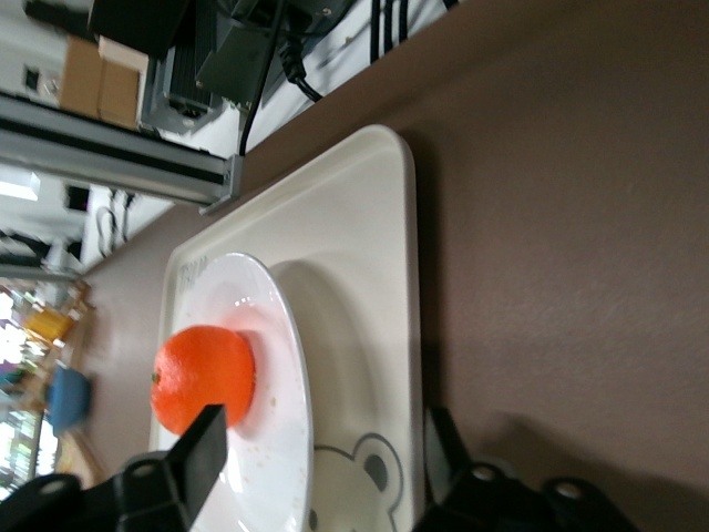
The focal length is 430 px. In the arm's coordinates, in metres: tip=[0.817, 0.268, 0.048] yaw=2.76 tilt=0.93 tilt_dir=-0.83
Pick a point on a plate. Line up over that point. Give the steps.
Plate: at (259, 493)
Spot straight below the gripper: (395, 416)
Gap right in the image ≈ -0.094 m
Gap up in the image ≈ -0.047 m
Image right, in the arm's axes = (cos(yaw), sin(yaw)) = (cos(2.76), sin(2.76)) = (-0.928, 0.372)
Image up, in the arm's axes = (-sin(yaw), cos(yaw)) = (-0.372, -0.928)
Move = gap right · image right + gap up · image up = -0.094 · (-0.928, 0.372) + (-0.047) · (-0.372, -0.928) = (0.105, 0.009) m
Goal = tip + move = (0.817, 0.268) + (0.105, 0.009) = (0.922, 0.277) m
Length of the move = √(0.105² + 0.009²) = 0.105 m
Already lined up (within 0.02 m)? 0.105 ≥ 0.02, so no
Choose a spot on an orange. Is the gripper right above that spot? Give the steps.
Orange: at (205, 368)
Spot straight below the gripper: (395, 416)
Gap right in the image ≈ -0.100 m
Gap up in the image ≈ 0.023 m
Image right, in the arm's axes = (cos(yaw), sin(yaw)) = (cos(2.76), sin(2.76)) = (-0.928, 0.372)
Image up, in the arm's axes = (-sin(yaw), cos(yaw)) = (-0.372, -0.928)
Move = gap right · image right + gap up · image up = -0.100 · (-0.928, 0.372) + 0.023 · (-0.372, -0.928) = (0.084, -0.059) m
Goal = tip + move = (0.817, 0.268) + (0.084, -0.059) = (0.901, 0.209) m
Length of the move = √(0.084² + (-0.059)²) = 0.103 m
Lined up (within 0.02 m)? 0.103 ≥ 0.02, so no
